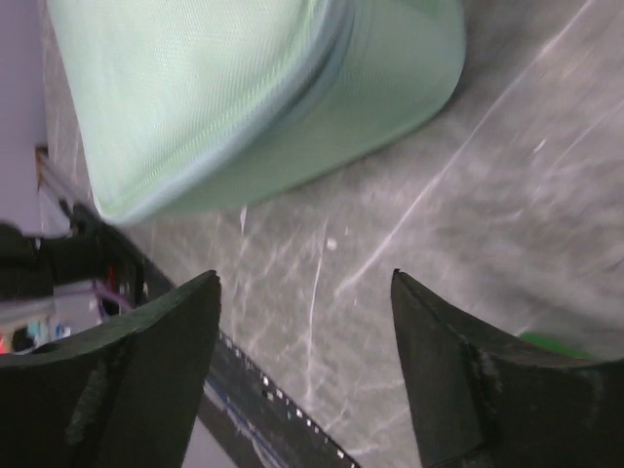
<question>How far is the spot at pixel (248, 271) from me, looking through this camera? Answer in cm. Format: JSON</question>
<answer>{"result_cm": 30.1}</answer>
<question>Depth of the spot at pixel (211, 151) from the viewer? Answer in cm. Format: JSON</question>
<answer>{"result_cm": 13.0}</answer>
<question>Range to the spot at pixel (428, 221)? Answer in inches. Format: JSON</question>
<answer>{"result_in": 7.6}</answer>
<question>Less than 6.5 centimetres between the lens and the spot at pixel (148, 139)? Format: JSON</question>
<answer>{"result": false}</answer>
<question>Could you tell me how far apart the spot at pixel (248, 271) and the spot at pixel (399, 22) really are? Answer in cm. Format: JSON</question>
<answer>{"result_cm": 22.3}</answer>
